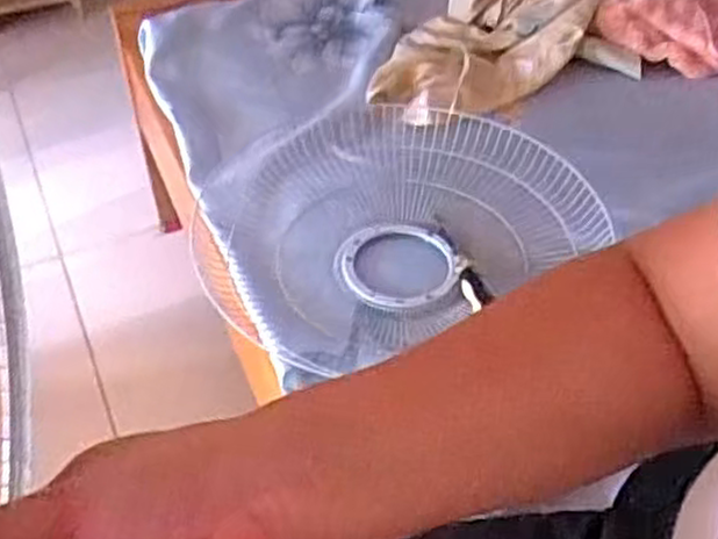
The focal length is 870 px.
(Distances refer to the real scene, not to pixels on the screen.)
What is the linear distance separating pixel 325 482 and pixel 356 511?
19 mm

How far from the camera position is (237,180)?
101.9 cm

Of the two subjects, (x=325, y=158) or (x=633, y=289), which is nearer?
(x=633, y=289)

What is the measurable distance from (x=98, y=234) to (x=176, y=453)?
126.7 centimetres

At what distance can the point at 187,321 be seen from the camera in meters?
1.318

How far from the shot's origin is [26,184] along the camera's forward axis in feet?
5.508

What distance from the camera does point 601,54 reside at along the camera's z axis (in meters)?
1.159

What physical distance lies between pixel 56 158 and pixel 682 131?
1.181m

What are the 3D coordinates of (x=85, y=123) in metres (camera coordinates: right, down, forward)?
(-0.539, -0.288, 1.740)

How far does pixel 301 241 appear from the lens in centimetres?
94.9

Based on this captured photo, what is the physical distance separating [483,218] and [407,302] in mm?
154

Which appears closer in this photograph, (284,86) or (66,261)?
(284,86)

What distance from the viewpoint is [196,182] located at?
110.1 centimetres

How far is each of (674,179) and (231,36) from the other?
640 millimetres

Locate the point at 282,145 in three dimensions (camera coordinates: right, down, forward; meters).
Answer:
(-0.090, -0.148, 1.043)

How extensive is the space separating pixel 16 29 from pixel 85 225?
2.710ft

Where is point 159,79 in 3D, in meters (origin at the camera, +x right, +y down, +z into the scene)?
(-0.272, -0.260, 1.201)

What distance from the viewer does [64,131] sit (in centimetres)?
171.8

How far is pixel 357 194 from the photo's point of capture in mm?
1008

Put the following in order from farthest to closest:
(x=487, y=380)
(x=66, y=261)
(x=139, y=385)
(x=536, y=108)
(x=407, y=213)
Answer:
(x=66, y=261)
(x=139, y=385)
(x=536, y=108)
(x=407, y=213)
(x=487, y=380)

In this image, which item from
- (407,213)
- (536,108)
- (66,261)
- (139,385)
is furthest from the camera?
(66,261)

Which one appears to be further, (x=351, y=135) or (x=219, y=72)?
(x=219, y=72)

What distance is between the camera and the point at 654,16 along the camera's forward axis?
1170 millimetres
